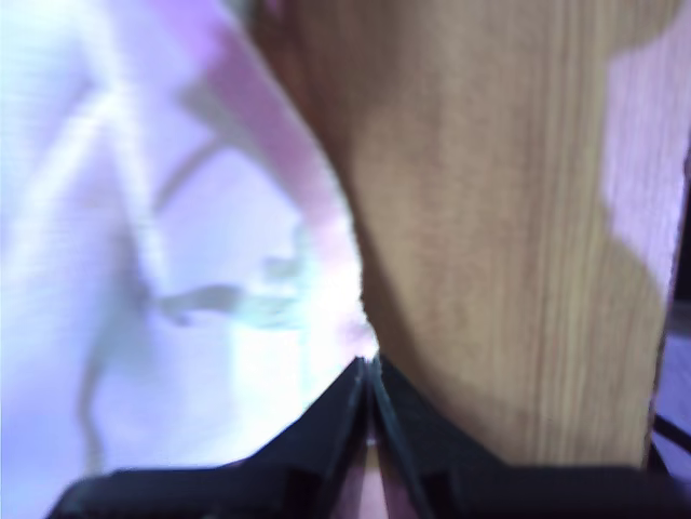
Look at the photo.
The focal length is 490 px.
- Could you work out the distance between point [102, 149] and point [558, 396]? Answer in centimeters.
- Approx. 14.9 cm.
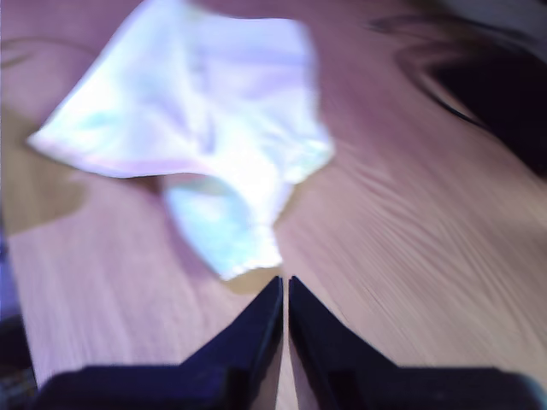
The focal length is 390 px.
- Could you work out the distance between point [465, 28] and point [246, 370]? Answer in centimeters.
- Approx. 61.0 cm.
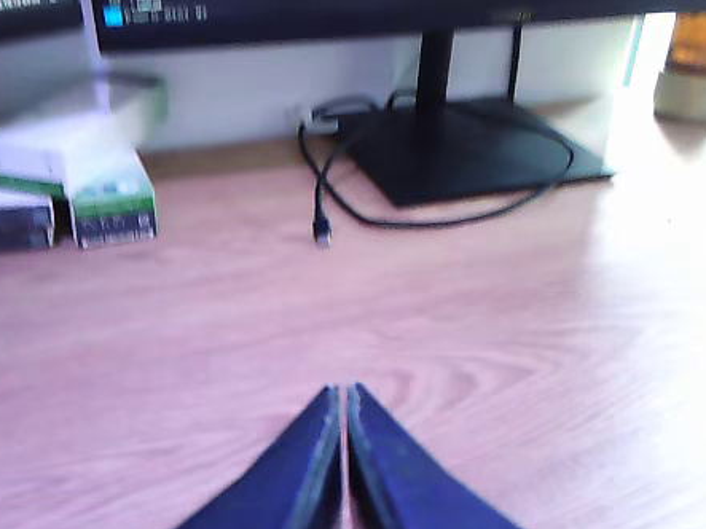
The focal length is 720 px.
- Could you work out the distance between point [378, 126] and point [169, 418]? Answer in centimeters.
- Approx. 35.9 cm.
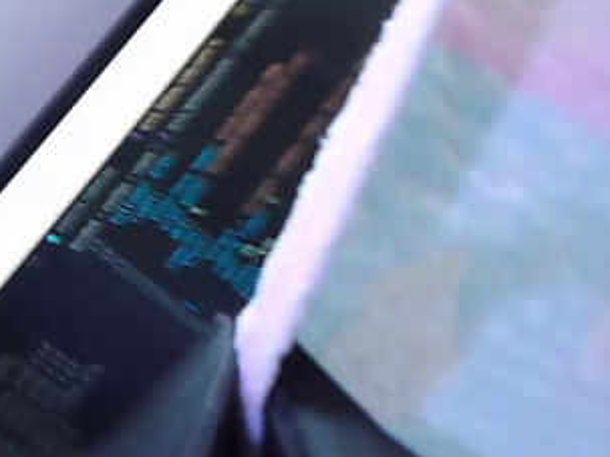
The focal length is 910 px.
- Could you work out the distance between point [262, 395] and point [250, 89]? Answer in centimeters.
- Approx. 24.1 cm.
